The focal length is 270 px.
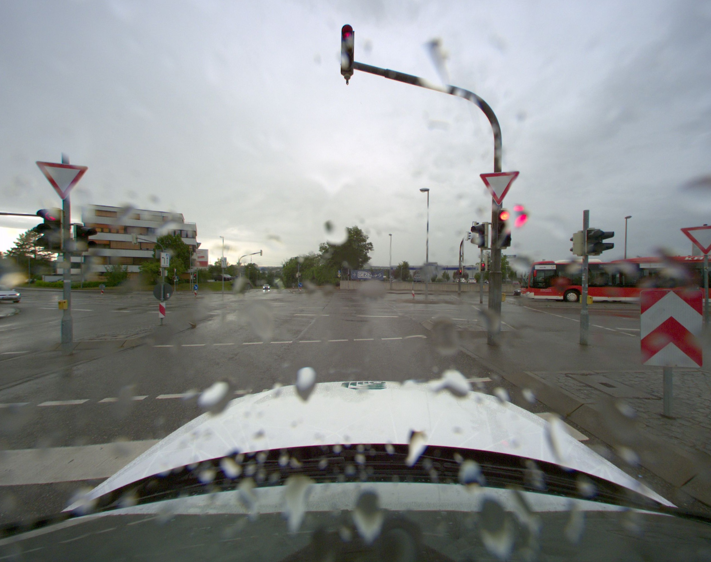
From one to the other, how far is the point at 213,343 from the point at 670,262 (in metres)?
26.0

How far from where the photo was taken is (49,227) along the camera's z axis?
5.77 m

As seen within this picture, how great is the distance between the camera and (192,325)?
9.53 m

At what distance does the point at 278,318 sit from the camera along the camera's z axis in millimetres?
11451

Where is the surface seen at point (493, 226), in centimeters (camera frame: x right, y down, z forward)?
(322, -125, 627)

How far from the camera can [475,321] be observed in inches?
395

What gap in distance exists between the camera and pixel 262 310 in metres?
15.1

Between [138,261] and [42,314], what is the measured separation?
5337 cm

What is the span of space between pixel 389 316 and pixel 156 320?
8204 mm

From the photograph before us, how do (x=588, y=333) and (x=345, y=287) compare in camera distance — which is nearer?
(x=588, y=333)

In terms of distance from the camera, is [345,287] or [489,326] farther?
[345,287]

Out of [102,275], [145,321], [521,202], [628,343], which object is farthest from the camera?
[102,275]

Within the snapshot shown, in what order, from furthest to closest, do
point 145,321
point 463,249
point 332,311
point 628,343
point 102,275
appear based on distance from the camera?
point 102,275
point 463,249
point 332,311
point 145,321
point 628,343

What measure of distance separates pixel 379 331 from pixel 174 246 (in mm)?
59446

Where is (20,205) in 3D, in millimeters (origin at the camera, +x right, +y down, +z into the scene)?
(-6619, -1479, 5487)

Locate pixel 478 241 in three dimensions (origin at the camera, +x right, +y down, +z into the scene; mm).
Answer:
(2863, -904, 6252)

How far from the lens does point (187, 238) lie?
6208cm

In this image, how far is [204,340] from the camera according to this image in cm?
737

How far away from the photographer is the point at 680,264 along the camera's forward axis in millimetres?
18675

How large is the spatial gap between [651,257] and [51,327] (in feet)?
104

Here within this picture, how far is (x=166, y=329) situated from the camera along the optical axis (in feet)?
29.4

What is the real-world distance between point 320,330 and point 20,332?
10.3 m

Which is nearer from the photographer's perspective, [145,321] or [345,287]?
[145,321]
